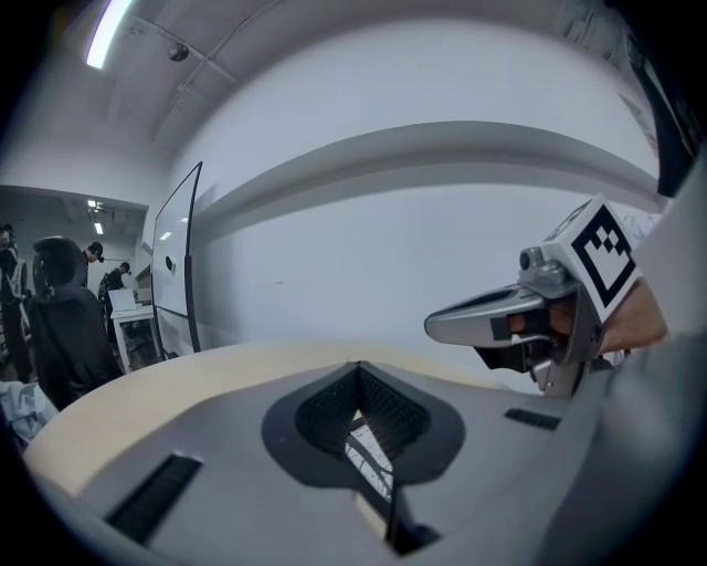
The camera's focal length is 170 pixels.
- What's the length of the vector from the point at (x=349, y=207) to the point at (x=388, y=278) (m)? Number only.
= 0.317
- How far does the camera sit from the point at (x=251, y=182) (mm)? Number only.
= 638
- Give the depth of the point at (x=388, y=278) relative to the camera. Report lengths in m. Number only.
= 0.592
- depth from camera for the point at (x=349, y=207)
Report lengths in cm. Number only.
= 62.5
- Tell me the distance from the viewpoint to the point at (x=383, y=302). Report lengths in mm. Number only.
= 603
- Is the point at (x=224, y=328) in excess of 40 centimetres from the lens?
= Yep
